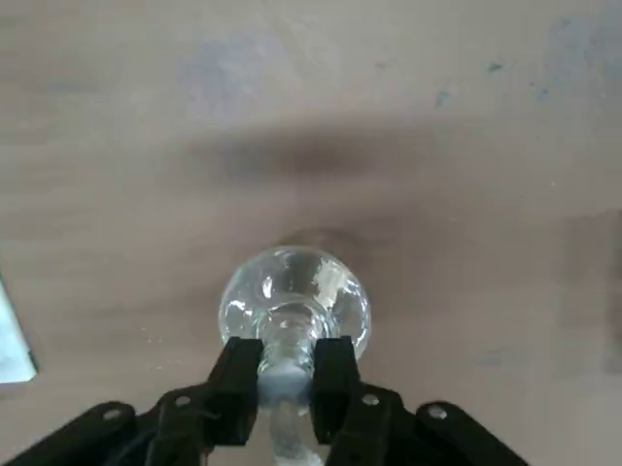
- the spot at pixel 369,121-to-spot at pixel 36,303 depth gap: 3 cm
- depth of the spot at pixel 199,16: 19 cm
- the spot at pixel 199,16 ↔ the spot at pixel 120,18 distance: 4 cm
